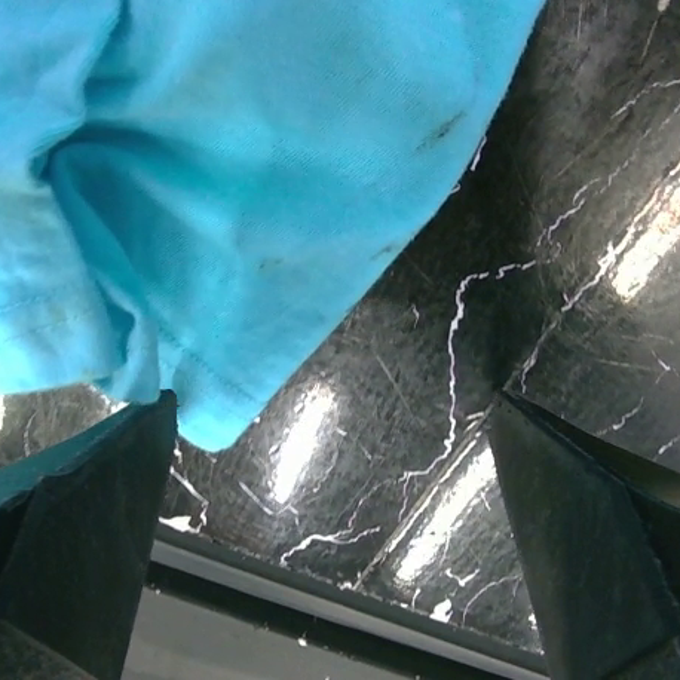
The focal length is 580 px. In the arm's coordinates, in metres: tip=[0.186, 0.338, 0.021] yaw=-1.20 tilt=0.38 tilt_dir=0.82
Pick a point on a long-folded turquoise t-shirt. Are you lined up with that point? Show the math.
Long-folded turquoise t-shirt: pixel (138, 178)
Where the gripper would land: (337, 378)
Error right in the image ≈ -0.040 m
Error up in the image ≈ 0.058 m
Image right, in the arm's axes = (cos(yaw), sin(yaw)) = (cos(-1.20), sin(-1.20)) = (0.362, -0.932)
Image up, in the arm's axes = (-sin(yaw), cos(yaw)) = (0.932, 0.362)
Move = error right × image right + error up × image up = -0.040 × (0.362, -0.932) + 0.058 × (0.932, 0.362) = (0.040, 0.058) m
Goal = tip + move = (0.186, 0.338) + (0.040, 0.058) = (0.226, 0.396) m
Length of the move = √(0.040² + 0.058²) = 0.070 m
Lined up (within 0.02 m)? 0.070 ≥ 0.02, so no
